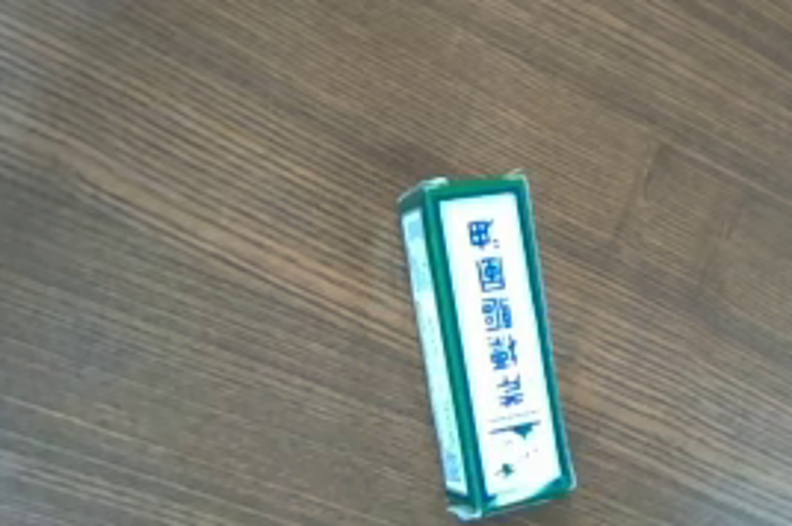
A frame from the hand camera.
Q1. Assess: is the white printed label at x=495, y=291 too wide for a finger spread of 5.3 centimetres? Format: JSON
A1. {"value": false}

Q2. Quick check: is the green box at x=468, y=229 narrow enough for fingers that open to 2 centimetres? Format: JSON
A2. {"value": false}

